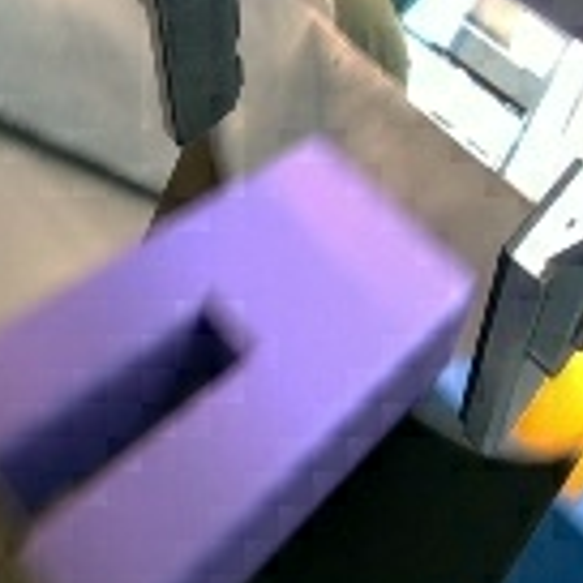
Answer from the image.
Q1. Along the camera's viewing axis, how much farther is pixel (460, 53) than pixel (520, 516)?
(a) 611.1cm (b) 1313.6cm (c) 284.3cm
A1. (c) 284.3cm

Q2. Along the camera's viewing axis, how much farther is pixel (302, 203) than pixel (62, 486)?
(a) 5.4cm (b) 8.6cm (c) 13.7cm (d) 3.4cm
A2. (d) 3.4cm

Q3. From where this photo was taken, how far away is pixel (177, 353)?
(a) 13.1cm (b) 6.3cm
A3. (a) 13.1cm

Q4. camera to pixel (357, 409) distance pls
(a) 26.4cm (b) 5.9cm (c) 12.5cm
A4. (c) 12.5cm

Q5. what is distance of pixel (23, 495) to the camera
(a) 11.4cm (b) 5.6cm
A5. (a) 11.4cm

